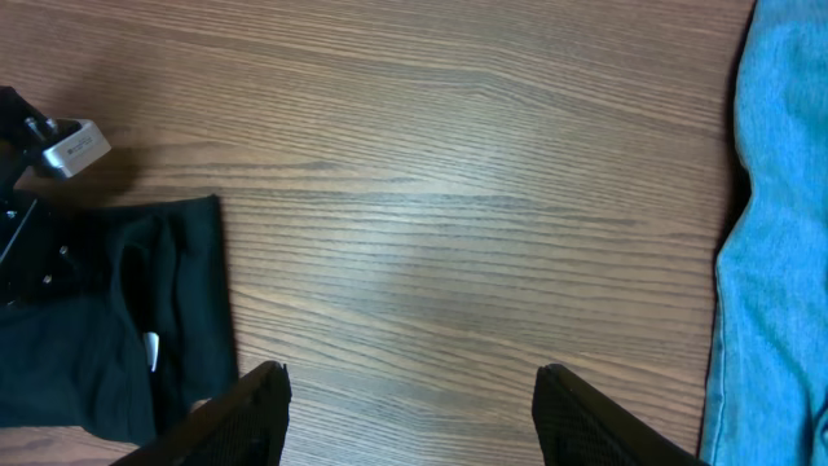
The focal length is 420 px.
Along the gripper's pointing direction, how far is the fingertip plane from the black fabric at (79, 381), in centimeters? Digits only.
20.1
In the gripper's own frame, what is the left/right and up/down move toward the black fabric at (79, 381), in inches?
11.4 left and 7.8 down
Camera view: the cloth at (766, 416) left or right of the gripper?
right
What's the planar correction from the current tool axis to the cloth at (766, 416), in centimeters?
28.4 right and 20.2 down
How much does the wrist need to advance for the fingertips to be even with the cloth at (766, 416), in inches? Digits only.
6.8
